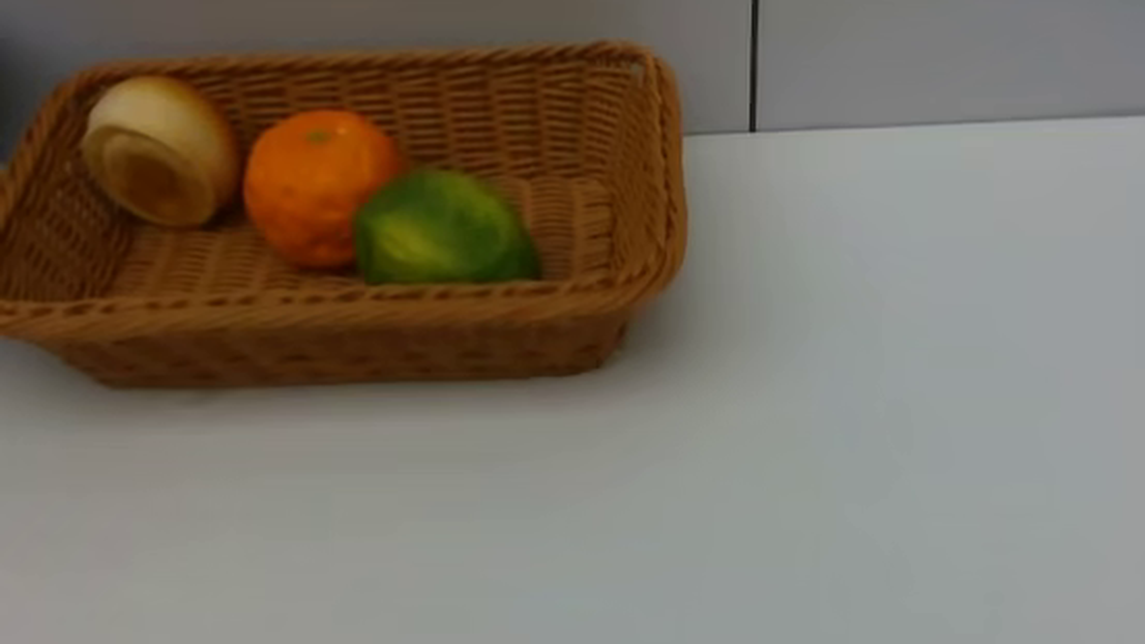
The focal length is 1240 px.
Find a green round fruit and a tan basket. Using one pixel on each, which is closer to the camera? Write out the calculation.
Green round fruit: at (439, 224), depth ≈ 50.6 cm
Tan basket: at (572, 127), depth ≈ 62.1 cm
Compare the depths: 50.6 < 62.1
Answer: green round fruit
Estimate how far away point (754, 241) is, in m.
0.608
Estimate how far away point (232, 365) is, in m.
0.523
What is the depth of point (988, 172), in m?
0.638
